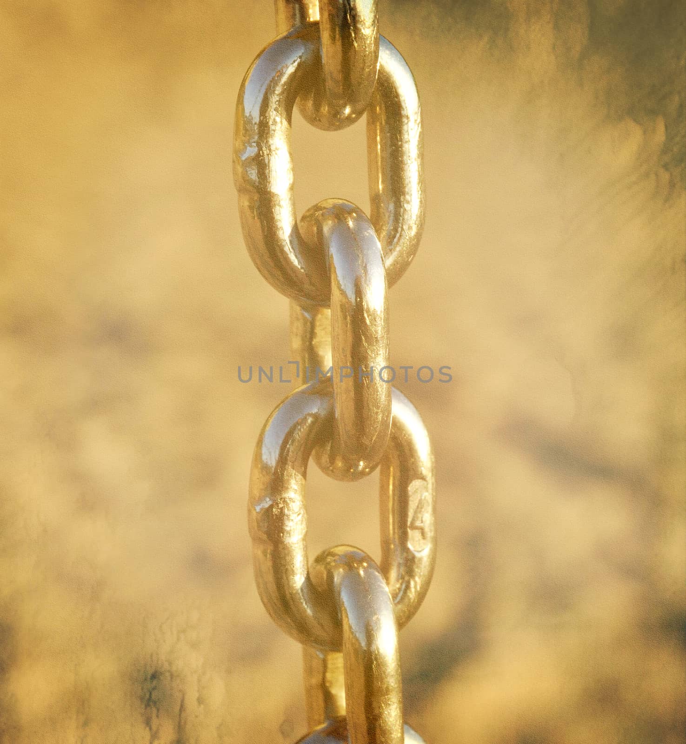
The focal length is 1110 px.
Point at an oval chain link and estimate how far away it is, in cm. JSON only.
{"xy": [276, 167], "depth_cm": 16.4}
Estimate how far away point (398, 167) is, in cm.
17.1
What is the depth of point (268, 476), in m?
0.168
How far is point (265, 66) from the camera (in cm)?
16.4
